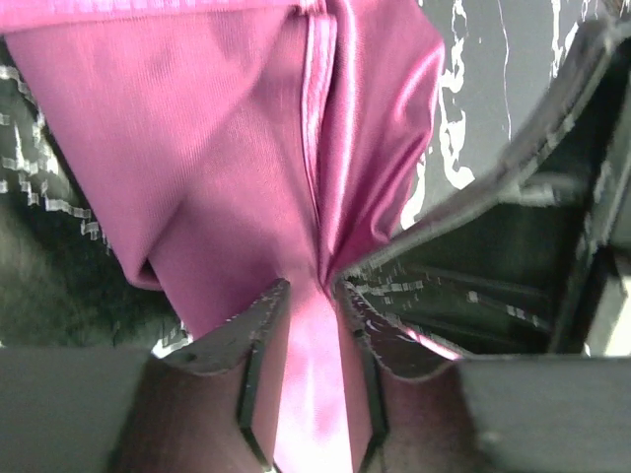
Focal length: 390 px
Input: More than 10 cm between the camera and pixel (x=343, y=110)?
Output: Yes.
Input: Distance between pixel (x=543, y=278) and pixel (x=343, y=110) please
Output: Roughly 8.5 cm.
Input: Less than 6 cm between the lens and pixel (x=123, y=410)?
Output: Yes.
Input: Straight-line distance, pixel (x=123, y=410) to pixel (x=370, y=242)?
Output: Roughly 11.9 cm.
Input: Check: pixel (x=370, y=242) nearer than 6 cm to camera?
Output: No.
